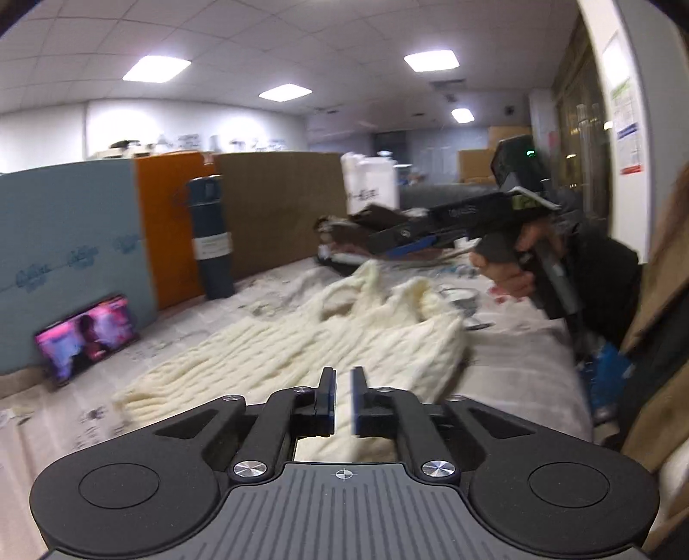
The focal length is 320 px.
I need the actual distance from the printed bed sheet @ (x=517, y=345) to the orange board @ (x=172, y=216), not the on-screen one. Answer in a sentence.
The printed bed sheet @ (x=517, y=345) and the orange board @ (x=172, y=216) are 59.1 cm apart.

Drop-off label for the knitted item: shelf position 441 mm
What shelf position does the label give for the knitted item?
The label gives a shelf position of 441 mm.

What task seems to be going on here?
Someone seems to be using hand-held grippers to handle a cream knitted garment spread out in front of them.

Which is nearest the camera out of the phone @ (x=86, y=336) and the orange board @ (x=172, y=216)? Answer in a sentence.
Weighing the phone @ (x=86, y=336) against the orange board @ (x=172, y=216) for camera distance, the nearer is the phone.

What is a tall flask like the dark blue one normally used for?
It is normally used for carrying drinks and keeping them hot or cold.

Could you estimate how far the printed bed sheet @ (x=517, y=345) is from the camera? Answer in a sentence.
The photo places the printed bed sheet @ (x=517, y=345) at a depth of 29.7 cm.

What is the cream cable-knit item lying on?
A pale printed cloth

